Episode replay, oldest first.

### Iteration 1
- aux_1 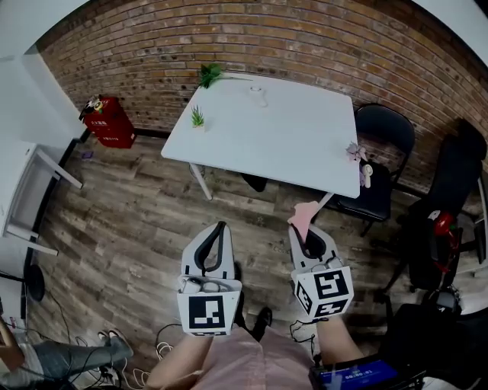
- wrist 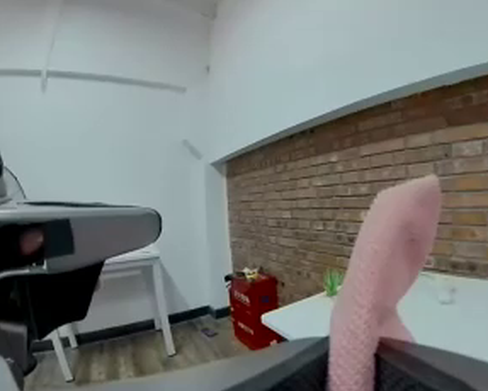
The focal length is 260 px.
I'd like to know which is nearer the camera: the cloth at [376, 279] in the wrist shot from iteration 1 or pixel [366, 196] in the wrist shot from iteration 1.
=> The cloth at [376, 279] in the wrist shot from iteration 1.
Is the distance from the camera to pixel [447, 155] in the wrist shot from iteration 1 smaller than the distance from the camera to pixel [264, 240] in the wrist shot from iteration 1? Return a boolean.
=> True

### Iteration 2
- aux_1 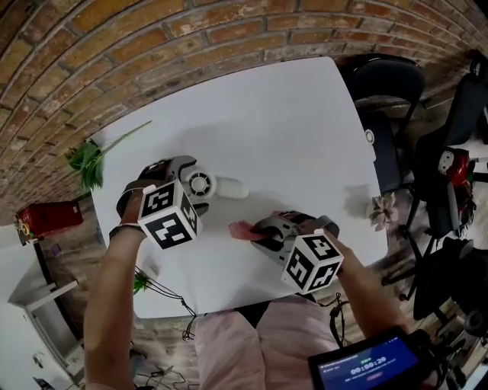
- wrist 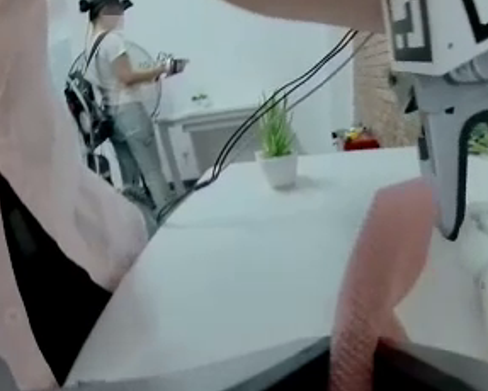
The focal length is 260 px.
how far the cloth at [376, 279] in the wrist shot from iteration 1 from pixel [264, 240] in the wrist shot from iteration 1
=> About 1.8 m.
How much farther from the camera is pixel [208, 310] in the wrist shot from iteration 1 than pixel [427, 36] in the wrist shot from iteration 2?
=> 2.4 m.
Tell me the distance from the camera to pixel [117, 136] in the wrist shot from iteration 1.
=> About 2.3 m.
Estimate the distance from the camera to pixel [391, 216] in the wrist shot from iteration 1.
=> About 0.1 m.
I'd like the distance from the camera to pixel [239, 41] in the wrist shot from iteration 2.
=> About 2.1 m.
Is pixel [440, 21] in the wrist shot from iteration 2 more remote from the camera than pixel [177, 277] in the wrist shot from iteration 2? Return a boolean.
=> False
